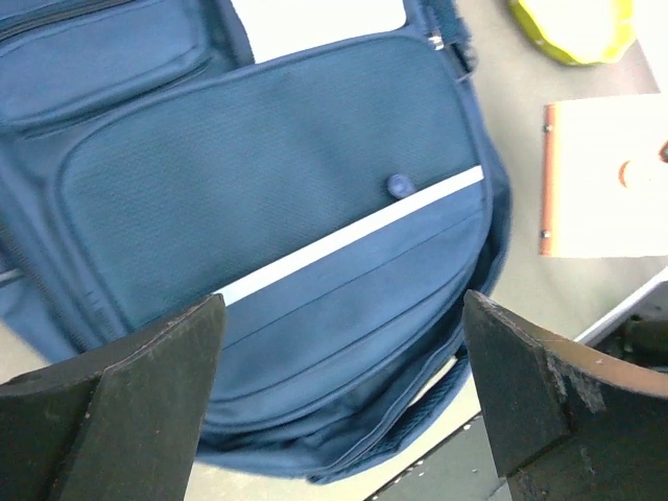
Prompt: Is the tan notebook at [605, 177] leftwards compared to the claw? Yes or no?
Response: no

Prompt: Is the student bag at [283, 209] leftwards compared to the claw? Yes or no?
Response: yes

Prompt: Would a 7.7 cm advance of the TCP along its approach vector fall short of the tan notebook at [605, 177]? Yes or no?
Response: yes

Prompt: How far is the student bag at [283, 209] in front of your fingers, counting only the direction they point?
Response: 76 mm

